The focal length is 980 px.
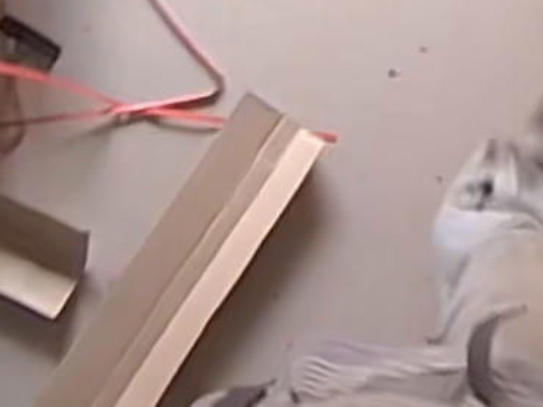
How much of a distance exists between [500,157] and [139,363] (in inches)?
23.29

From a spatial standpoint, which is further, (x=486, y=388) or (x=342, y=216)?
(x=342, y=216)

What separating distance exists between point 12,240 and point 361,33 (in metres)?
0.582

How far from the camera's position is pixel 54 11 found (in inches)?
55.29

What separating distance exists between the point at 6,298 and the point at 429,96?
2.221 ft

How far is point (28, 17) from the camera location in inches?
55.01

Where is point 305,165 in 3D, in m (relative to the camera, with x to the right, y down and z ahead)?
(0.048, -0.054, 1.350)

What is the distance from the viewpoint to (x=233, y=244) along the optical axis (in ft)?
4.585

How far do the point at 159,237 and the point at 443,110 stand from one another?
44.6 centimetres

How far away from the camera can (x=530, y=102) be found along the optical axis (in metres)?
1.328

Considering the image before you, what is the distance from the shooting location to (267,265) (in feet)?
4.497

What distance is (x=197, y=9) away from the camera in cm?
136.5

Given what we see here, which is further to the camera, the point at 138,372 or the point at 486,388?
the point at 138,372

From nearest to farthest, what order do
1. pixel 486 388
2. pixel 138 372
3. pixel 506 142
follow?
pixel 486 388 < pixel 506 142 < pixel 138 372

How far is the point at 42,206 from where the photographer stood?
1.447 m

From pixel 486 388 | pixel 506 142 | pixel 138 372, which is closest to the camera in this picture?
pixel 486 388

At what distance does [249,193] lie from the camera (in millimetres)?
1389

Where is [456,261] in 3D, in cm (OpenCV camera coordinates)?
(19.9, 6.2, 104.3)

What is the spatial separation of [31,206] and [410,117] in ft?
1.839

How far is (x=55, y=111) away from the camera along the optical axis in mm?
1434

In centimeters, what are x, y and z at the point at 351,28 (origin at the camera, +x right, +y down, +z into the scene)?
(11.2, -24.4, 135.1)

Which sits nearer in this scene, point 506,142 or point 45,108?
point 506,142

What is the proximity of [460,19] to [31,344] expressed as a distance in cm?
77.5
